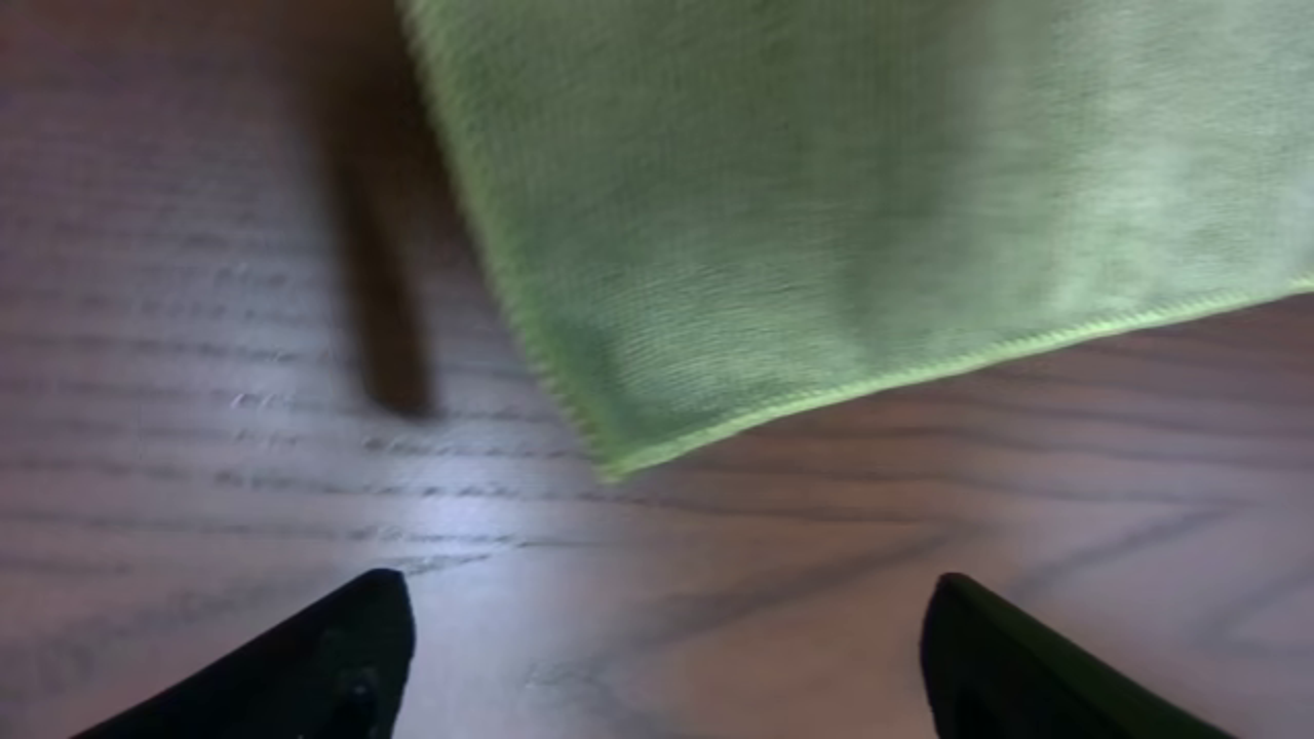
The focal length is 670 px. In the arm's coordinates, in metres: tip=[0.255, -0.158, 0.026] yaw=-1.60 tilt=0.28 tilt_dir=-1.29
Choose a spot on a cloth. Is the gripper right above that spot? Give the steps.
Cloth: at (824, 202)
Spot straight below the gripper: (608, 481)
Gap right in the image ≈ 0.041 m
Gap up in the image ≈ 0.051 m
Image right, in the arm's axes = (cos(yaw), sin(yaw)) = (cos(-1.60), sin(-1.60)) = (-0.029, -1.000)
Image up, in the arm's axes = (-sin(yaw), cos(yaw)) = (1.000, -0.029)
Move = gap right × image right + gap up × image up = 0.041 × (-0.029, -1.000) + 0.051 × (1.000, -0.029) = (0.050, -0.042) m
New position = tip + move = (0.255, -0.158) + (0.050, -0.042) = (0.305, -0.200) m
Length of the move = √(0.050² + (-0.042)²) = 0.065 m
Lined up (within 0.02 m)? 0.065 ≥ 0.02, so no
